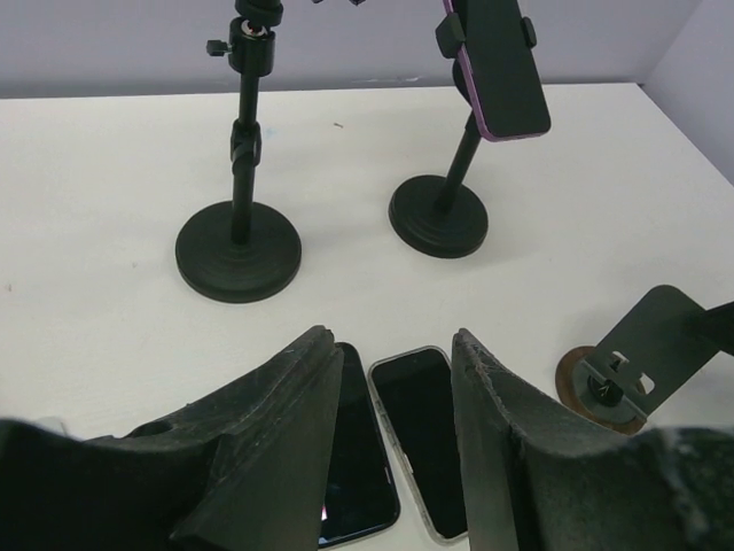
need to line the fingers up with the tall clamp stand at (239,241), which way, left or right? left
fingertips—the dark phone at (494,56) distance? 30.5cm
Report the distance the tall clamp stand at (239,241) lies ahead of the fingertips along the gripper's heading. 22.5cm
